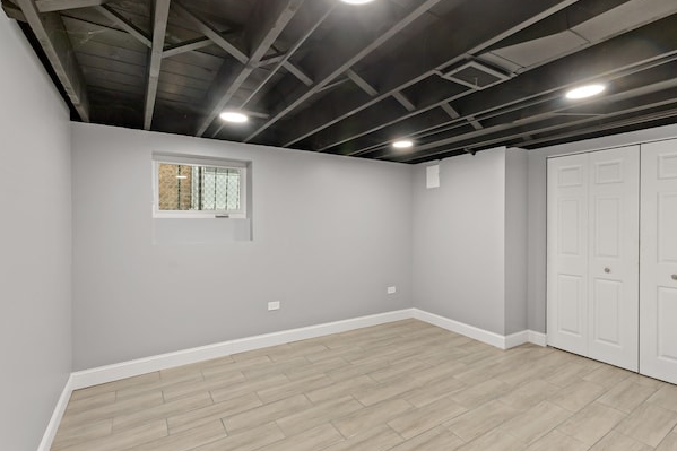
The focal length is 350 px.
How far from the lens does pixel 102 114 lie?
121 inches

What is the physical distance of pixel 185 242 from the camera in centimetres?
357

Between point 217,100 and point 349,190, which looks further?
point 349,190

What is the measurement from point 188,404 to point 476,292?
3213 millimetres

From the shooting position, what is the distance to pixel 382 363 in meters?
3.43

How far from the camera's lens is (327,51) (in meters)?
1.91

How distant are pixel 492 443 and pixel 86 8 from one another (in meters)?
3.33

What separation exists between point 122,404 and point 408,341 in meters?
2.82

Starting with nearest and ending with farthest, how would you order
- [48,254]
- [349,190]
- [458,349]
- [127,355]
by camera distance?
1. [48,254]
2. [127,355]
3. [458,349]
4. [349,190]

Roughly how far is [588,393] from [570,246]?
1.52 metres

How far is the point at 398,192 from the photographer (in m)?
4.92

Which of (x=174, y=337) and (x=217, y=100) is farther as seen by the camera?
(x=174, y=337)

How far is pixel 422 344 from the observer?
395 cm

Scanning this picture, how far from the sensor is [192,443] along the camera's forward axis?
7.26ft

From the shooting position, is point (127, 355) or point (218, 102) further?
point (127, 355)

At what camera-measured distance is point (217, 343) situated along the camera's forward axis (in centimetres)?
356

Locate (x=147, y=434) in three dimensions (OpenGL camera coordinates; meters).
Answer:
(-1.26, -1.38, -2.30)

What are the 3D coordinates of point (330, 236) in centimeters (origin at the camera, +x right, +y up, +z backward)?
(-10, -14, -433)

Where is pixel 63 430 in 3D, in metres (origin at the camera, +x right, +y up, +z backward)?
(-1.84, -1.37, -2.33)

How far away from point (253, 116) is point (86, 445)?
8.31 feet

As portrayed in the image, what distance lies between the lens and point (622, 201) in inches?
130

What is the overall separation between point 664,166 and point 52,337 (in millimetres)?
4960

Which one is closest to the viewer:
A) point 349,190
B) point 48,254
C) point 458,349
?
point 48,254
